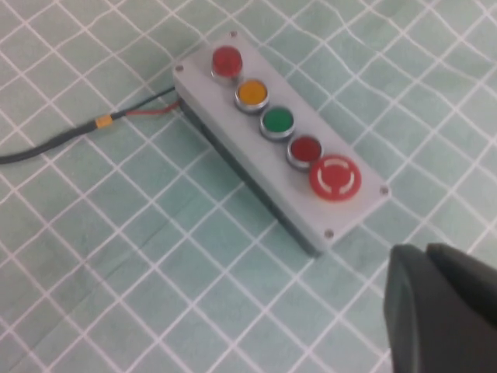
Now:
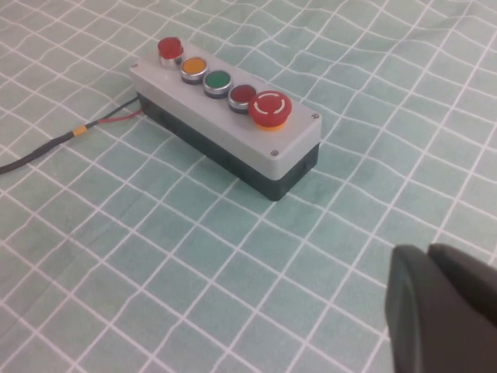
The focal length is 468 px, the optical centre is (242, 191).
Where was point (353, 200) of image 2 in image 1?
hidden
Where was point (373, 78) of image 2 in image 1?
[456, 114]
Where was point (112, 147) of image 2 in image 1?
[140, 150]
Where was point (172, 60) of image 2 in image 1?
[227, 78]
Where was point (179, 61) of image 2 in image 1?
[235, 80]
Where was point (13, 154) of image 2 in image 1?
[26, 138]
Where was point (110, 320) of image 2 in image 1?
[125, 370]
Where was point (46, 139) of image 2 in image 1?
[65, 124]
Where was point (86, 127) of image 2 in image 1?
[112, 117]
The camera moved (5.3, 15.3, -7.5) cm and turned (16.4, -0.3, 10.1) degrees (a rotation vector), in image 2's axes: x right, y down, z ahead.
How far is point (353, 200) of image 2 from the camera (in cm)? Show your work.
Same point in image 1: hidden, so can't triangulate
Depth ≈ 45.4 cm
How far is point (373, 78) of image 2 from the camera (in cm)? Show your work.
Same point in image 1: (456, 114)
Lens distortion: small
Corrected for the turn = (456, 114) rotated by (-16.4, 0.3, -10.1) degrees = (450, 212)
Disparity in y = 212 - 78 = 134 px
Pixels from centre = 212 - 191 = 21 px
Depth = (focal length × move down - pixels from centre × move ahead) / disparity = (468 × 15.3 - 21 × (-7.5)) / 134 = (7160.4 - (-157.5)) / 134 = 7317.9 / 134 = 54.6 cm
